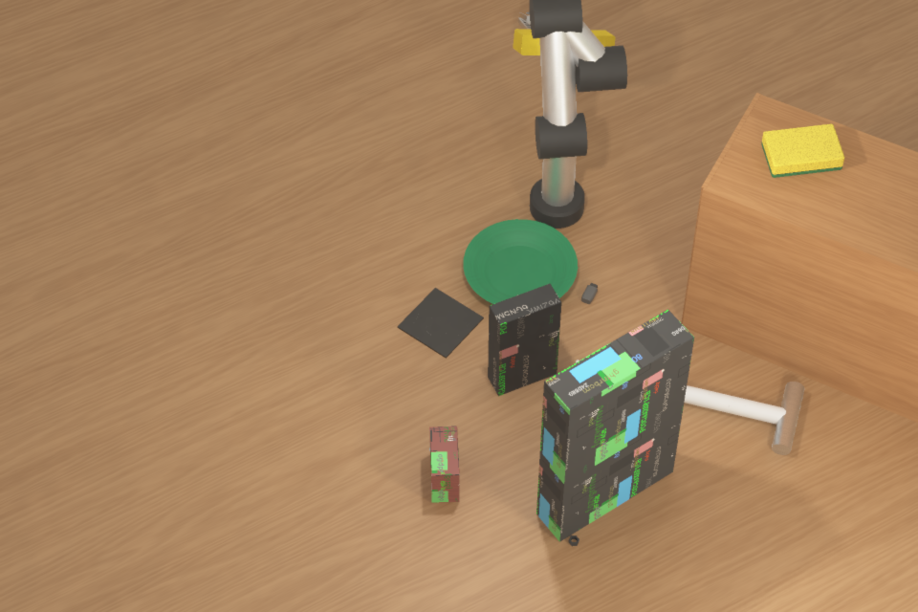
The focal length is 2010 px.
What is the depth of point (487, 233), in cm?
302.7
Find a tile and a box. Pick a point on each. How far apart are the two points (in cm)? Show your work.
Tile: pixel (440, 322), depth: about 294.8 cm
Box: pixel (445, 464), depth: about 272.2 cm
Offset across the image: about 19.0 cm
Depth offset = 294.8 - 272.2 = 22.6 cm
Straight-line distance = sqrt(offset across the image^2 + depth offset^2) = sqrt(19.0^2 + 22.6^2) = 29.5 cm
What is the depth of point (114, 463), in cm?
280.7
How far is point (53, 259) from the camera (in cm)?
302.3
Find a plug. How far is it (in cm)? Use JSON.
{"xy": [589, 294], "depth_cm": 296.9}
